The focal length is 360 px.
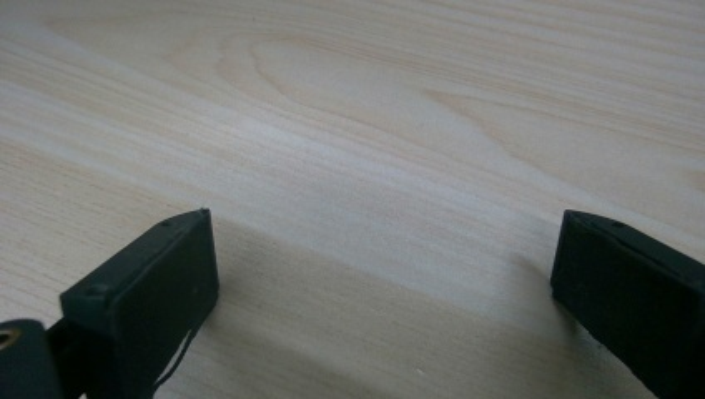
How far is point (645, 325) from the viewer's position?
0.206ft

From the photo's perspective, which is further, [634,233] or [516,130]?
[516,130]

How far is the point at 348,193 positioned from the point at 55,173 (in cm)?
9.6

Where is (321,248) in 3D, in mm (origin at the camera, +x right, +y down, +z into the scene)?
(-8, 14, 105)

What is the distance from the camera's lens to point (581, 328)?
95 mm

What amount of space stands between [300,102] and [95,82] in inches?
3.10

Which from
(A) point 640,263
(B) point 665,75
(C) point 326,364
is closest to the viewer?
(A) point 640,263

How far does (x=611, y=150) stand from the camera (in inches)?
4.75

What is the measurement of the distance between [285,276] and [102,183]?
2.69 inches

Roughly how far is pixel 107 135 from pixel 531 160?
0.473 feet

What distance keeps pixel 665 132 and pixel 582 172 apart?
0.037 meters

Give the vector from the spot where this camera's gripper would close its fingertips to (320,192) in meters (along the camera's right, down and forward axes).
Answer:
(-0.019, -0.011, 0.001)

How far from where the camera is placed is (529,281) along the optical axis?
0.331ft

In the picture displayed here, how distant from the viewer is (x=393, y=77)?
136mm

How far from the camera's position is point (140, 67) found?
0.138m

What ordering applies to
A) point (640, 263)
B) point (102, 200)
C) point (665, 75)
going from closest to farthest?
point (640, 263) < point (102, 200) < point (665, 75)

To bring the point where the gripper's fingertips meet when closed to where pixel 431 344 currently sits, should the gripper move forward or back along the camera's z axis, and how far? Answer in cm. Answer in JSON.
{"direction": "back", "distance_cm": 1.9}

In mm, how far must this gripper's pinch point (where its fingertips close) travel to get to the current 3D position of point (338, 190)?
17

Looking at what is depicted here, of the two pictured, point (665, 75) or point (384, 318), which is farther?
point (665, 75)

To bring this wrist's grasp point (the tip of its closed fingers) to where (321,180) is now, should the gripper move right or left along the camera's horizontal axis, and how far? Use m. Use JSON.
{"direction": "left", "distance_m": 0.018}

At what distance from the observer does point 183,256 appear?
70mm

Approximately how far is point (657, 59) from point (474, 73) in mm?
73

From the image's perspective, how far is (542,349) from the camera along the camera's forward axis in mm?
93

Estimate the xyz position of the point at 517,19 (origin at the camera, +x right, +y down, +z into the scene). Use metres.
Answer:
(0.070, -0.076, 0.150)

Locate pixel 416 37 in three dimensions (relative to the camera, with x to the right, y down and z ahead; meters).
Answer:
(0.027, -0.066, 0.146)

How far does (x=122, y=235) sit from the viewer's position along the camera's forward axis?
10.7 centimetres

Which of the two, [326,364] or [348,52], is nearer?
[326,364]
